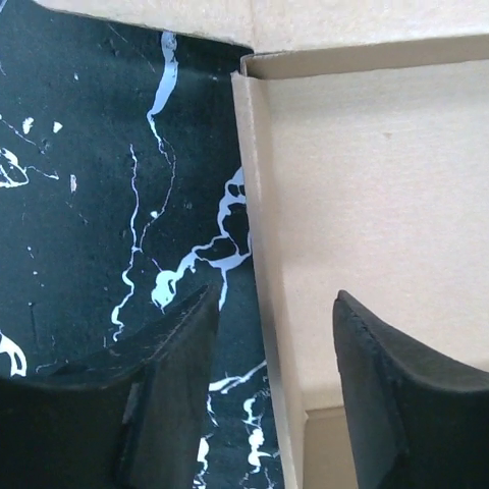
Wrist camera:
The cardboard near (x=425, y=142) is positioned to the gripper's right.
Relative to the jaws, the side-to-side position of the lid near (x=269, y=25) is 1 millimeter left.
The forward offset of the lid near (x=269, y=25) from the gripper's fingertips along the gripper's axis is 33 millimeters.
